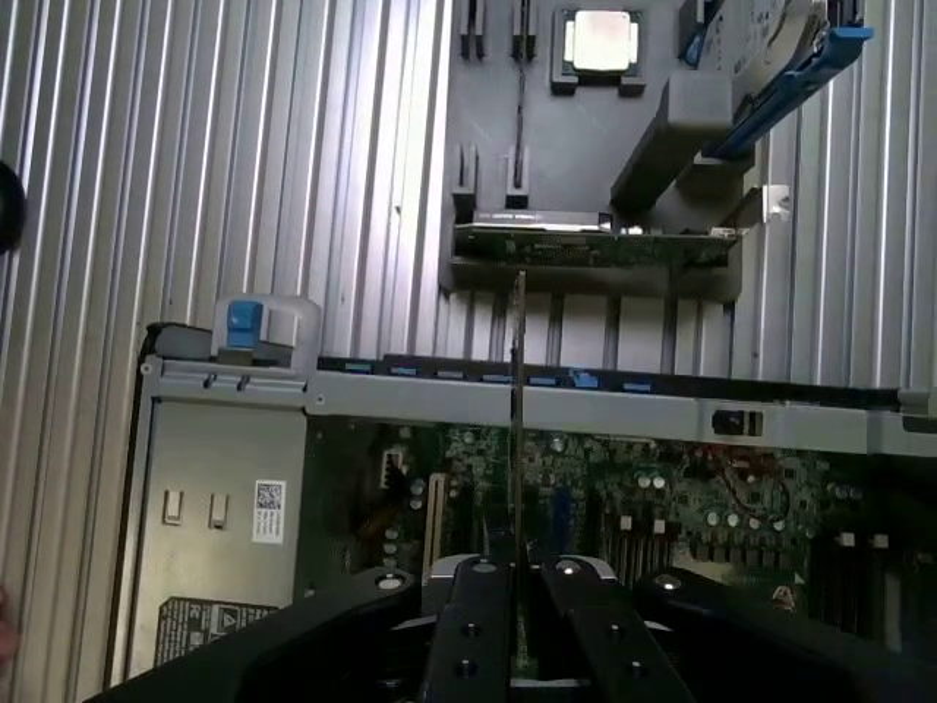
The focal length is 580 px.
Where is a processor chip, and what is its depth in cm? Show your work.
Pixel: (600, 37)
Edges: (565, 41), (637, 41)
Size in the image = 637 - 565 = 72 px
True size ≈ 4.9 cm
Distance = focal length × true size / size in the image = 580 × 4.9 / 72 = 39.5 cm
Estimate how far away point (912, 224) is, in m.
0.395
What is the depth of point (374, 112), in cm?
41.5
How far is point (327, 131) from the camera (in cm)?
41.5
